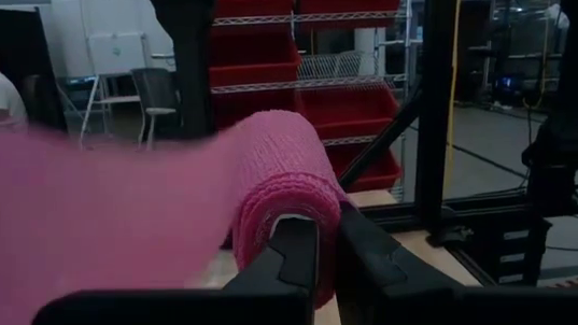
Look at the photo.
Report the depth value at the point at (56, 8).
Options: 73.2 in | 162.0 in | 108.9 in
162.0 in
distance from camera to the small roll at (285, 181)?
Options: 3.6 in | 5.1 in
3.6 in
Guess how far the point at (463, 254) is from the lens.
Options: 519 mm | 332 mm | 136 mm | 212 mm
519 mm
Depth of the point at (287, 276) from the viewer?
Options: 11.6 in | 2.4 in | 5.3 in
2.4 in
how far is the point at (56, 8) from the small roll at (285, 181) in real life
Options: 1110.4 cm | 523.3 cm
523.3 cm
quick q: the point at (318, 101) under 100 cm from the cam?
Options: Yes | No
No
